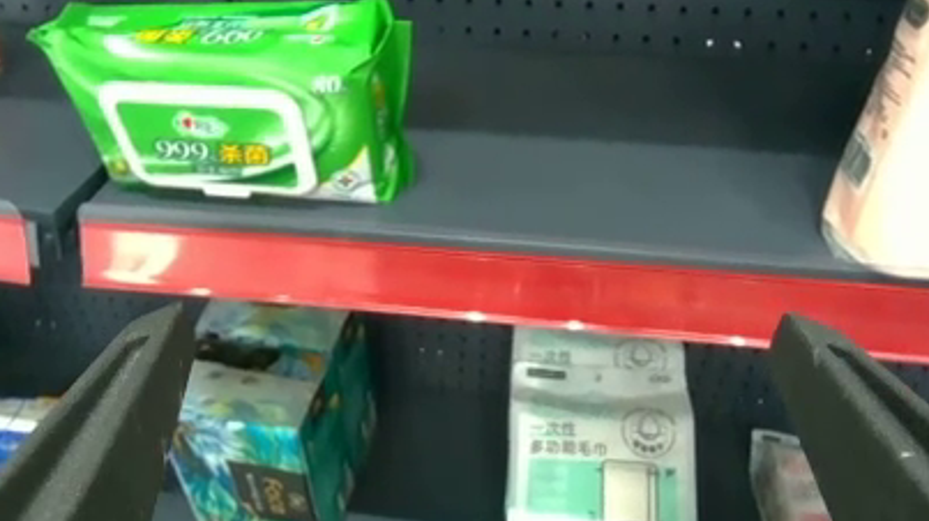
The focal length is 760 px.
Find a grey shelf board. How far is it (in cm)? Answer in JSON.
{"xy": [648, 160], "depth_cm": 48.4}
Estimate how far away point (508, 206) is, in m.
0.436
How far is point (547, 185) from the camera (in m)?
0.458
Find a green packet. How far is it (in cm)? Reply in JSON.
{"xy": [238, 95], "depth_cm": 38.1}
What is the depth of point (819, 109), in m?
0.539
